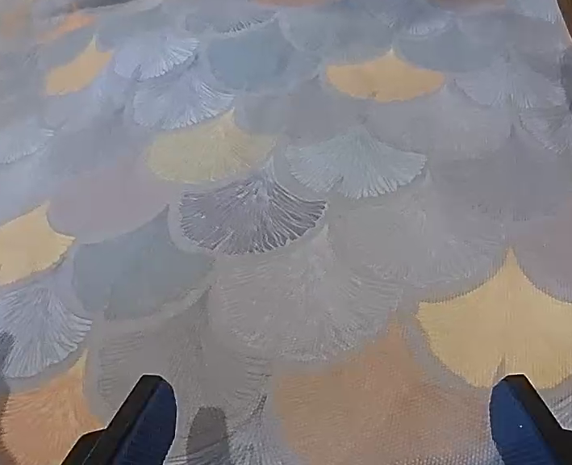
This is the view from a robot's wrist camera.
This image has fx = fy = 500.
Input: Is the mat at (292, 196) set back farther from the camera than point (307, 366)? Write 1 for yes and 0 for no.
Output: 1
Input: So which is further, point (457, 284) or point (268, 85)?
Output: point (268, 85)
Input: What is the depth value of point (455, 224)? I need it in meters. Leave out the unit.
Output: 0.164
